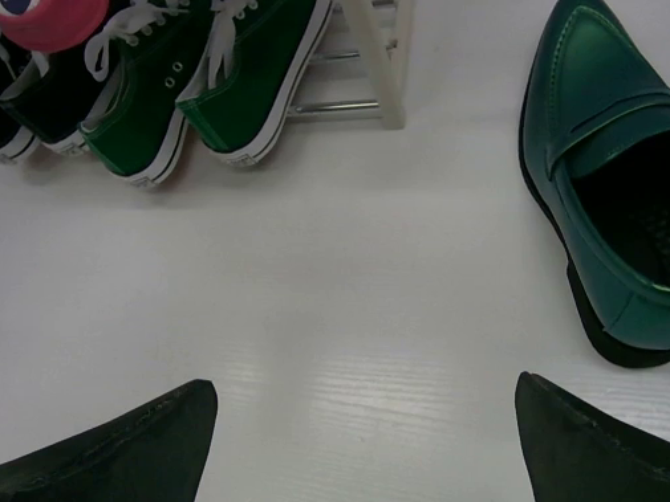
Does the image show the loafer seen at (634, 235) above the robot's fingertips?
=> Yes.
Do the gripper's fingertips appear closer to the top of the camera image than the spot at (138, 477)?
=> Yes.
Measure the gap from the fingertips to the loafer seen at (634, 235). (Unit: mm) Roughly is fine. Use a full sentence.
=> Distance from the claw tips to the loafer seen at (634, 235) is estimated at 285 mm.
